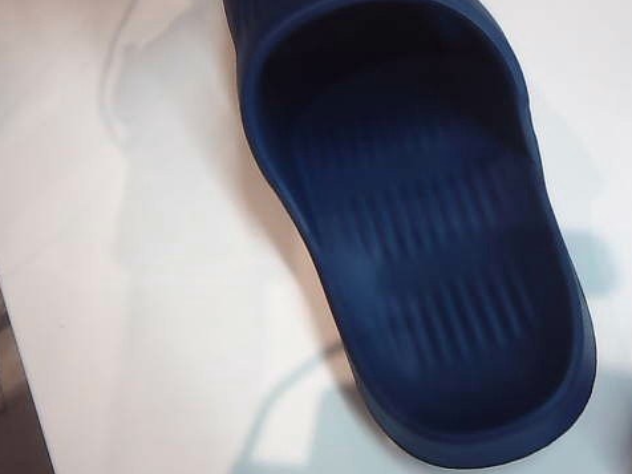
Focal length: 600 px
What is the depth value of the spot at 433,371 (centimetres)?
20.7
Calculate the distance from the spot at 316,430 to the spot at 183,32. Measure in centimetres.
22.8
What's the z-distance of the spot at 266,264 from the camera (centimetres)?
27.1
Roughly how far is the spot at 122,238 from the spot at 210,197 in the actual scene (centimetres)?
4.6
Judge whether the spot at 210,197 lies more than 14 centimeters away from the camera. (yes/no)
yes
